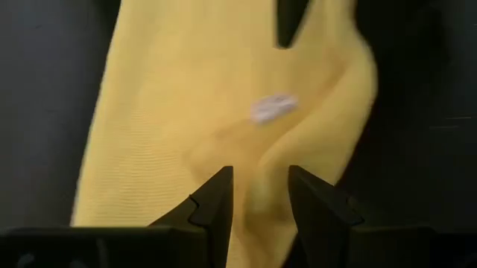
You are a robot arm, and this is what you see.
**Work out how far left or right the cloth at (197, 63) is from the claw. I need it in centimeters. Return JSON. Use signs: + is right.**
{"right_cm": -3.9}

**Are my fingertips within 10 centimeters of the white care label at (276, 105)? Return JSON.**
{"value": true}

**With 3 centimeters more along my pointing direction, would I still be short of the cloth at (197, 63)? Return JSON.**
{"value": true}

